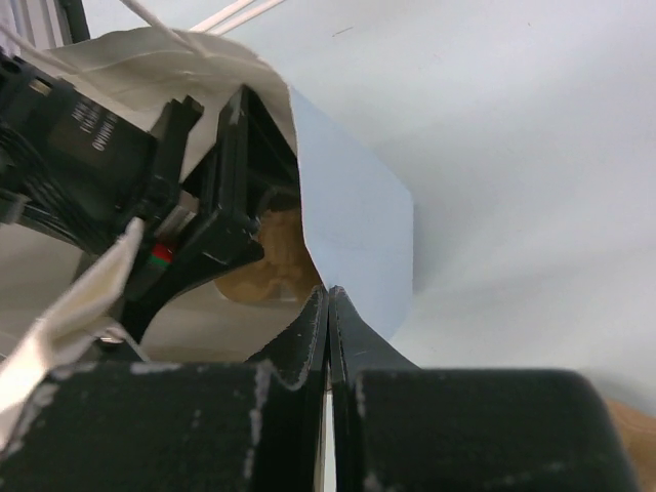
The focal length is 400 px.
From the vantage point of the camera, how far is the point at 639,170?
1.347 feet

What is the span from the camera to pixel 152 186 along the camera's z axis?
6.40 inches

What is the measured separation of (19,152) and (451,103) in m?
0.409

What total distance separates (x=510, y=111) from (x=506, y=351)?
25.5 centimetres

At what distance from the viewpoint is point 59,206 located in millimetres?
166

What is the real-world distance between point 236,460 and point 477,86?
1.611 feet

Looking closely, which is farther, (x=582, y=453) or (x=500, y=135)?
(x=500, y=135)

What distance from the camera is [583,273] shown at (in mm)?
404

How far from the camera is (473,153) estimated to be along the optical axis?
44.1 centimetres

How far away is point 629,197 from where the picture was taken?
408 mm

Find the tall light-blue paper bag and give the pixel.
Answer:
[354,226]

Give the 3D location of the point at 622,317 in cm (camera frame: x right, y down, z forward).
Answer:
(28.2, 7.1, 39.2)

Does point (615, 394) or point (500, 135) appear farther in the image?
point (500, 135)

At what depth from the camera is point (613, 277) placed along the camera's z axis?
1.309 feet

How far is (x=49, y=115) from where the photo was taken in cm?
15.8

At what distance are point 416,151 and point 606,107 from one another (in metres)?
0.201

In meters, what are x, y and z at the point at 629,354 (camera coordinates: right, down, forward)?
(0.284, 0.105, 0.386)

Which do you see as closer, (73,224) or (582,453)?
(582,453)
